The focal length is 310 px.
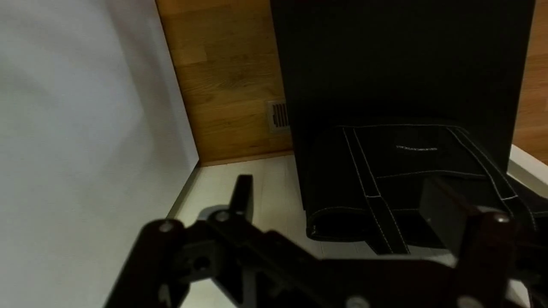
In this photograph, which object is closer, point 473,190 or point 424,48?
point 473,190

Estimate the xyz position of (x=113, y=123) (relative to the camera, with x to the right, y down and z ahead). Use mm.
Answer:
(-366, -71, 709)

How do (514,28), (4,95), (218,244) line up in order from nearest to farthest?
1. (218,244)
2. (4,95)
3. (514,28)

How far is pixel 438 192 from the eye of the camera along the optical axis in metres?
0.143

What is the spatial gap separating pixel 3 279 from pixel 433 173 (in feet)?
2.222

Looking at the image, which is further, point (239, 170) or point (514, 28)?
point (239, 170)

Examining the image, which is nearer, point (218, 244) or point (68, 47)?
point (218, 244)

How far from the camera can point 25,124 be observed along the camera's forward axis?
0.479m

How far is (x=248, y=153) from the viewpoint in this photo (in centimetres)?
128.4

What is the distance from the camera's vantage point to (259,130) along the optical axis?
4.059ft

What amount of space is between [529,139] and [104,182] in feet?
5.015

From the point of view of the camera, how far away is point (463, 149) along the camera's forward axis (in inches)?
25.28

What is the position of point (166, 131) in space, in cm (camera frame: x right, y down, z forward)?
(-34.6, -7.5, 99.2)

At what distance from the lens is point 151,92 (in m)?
0.920

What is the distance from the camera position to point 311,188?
58.7 centimetres

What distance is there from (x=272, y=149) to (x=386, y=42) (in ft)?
2.221

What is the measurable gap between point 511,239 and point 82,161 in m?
0.664

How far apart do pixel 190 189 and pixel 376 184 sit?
77.1 cm

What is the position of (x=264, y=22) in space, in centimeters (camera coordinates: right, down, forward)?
(-3.9, -45.1, 106.3)

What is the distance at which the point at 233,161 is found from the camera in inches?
50.64

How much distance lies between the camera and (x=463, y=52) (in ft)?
2.280

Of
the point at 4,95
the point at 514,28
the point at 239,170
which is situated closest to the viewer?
the point at 4,95

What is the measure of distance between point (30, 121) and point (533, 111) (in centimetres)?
157.0
